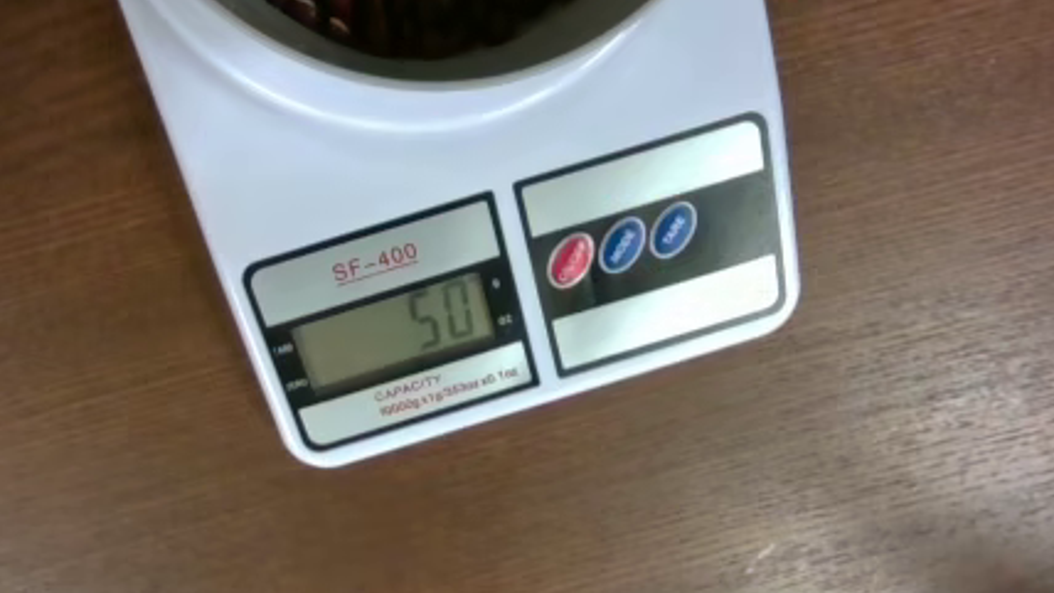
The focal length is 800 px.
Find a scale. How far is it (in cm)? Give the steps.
Position in the image: (501, 239)
Edge pixels: (201, 220), (768, 46)
Apparent size = √((768 − 201)² + (220 − 46)²) = 593 px
Physical size ≈ 15.2 cm
Distance = focal length × physical size / apparent size = 800 × 15.2 / 593 = 20.5 cm
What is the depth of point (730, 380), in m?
0.249
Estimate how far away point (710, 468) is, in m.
0.255
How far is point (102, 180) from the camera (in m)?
0.219
